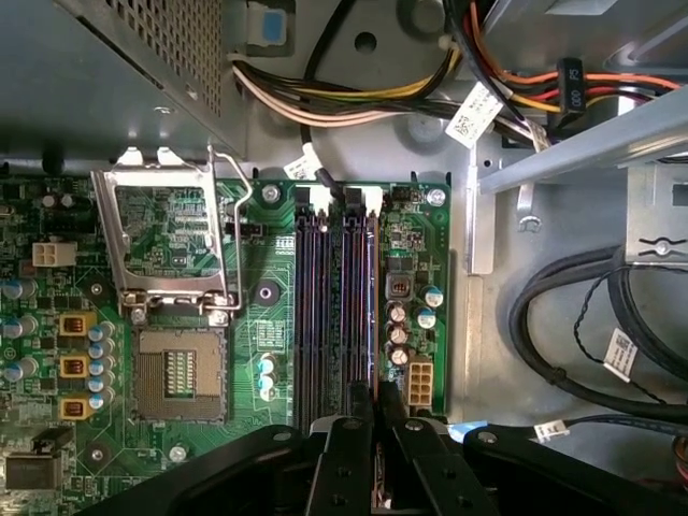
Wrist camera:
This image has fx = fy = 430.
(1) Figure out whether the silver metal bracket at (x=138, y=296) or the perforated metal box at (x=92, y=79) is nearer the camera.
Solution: perforated metal box
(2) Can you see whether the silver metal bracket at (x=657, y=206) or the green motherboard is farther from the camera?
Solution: green motherboard
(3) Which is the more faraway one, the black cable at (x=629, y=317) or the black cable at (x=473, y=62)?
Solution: black cable at (x=629, y=317)
